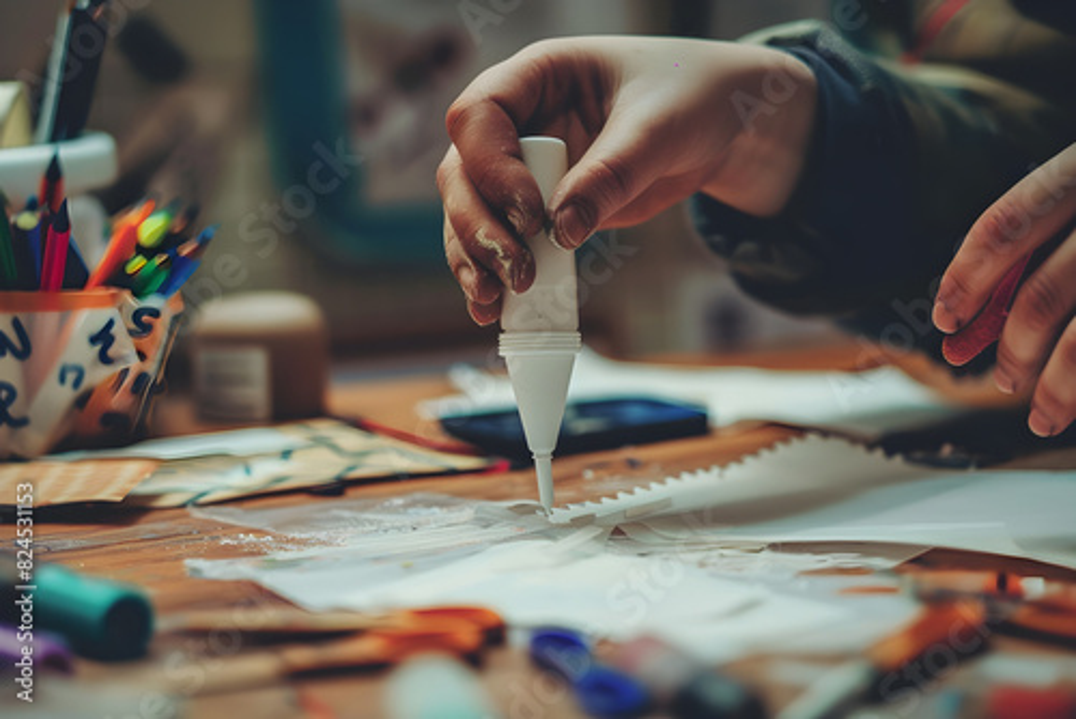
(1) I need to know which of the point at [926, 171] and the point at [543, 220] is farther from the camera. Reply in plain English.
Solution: I think the point at [926, 171].
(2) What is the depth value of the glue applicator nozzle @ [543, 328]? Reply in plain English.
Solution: I'd estimate 522 millimeters.
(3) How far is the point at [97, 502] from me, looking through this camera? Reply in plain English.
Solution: 584 millimeters from the camera.
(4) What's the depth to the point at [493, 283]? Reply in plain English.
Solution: About 524 millimeters from the camera.
